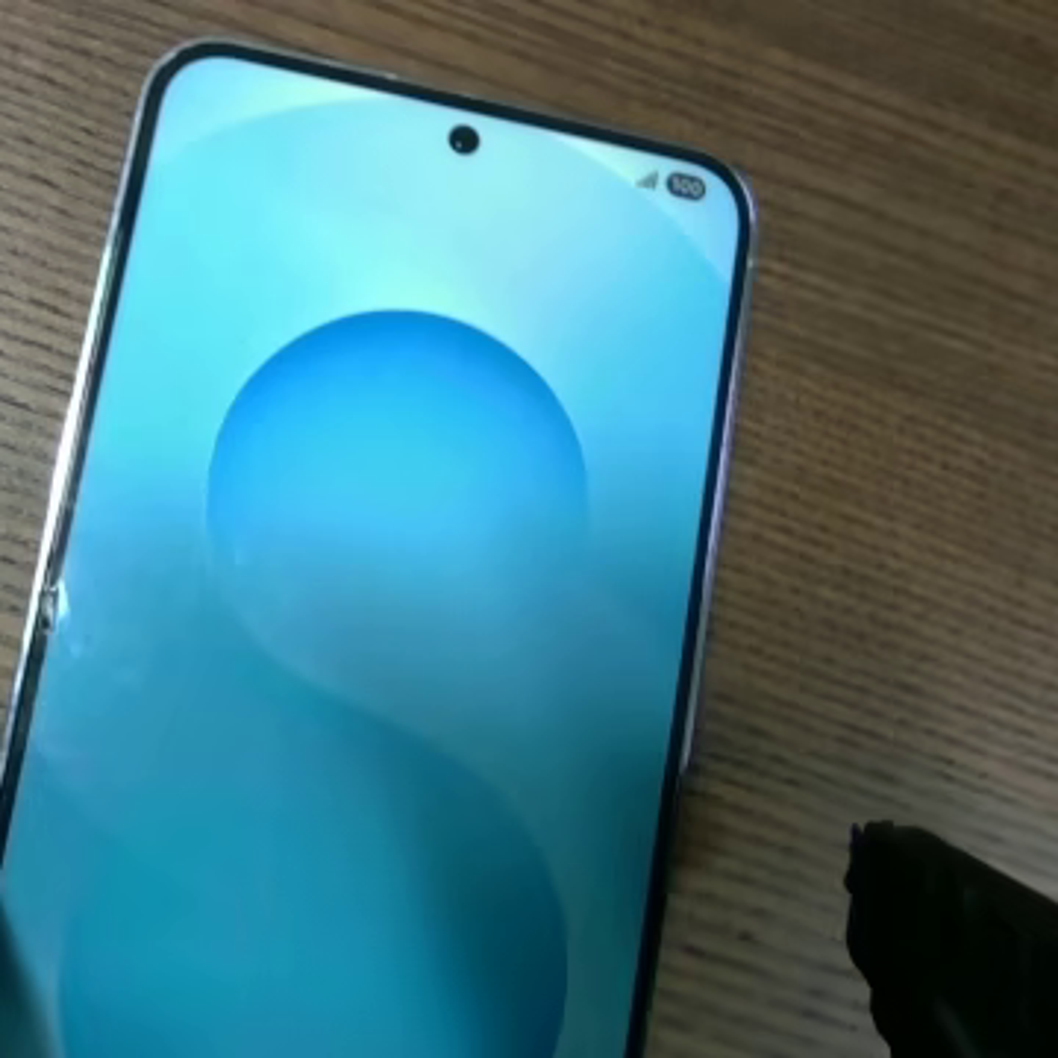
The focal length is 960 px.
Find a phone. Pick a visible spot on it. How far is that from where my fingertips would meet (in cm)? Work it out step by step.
Where the fingertips would meet: pixel (414, 869), depth ≈ 9.5 cm
Phone: pixel (342, 762), depth ≈ 10.2 cm
Ahead = object depth - fingertip depth = 10.2 - 9.5 = 0.7 cm
Right of the fingertips ≈ -0.8 cm
Down from the fingertips ≈ -0.9 cm
Distance = sqrt(ahead^2 + right^2 + down^2) = sqrt(0.7^2 + (-0.8)^2 + (-0.9)^2) = 1.4 cm
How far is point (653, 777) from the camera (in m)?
0.109
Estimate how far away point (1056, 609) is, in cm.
12.5
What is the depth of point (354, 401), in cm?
10.7
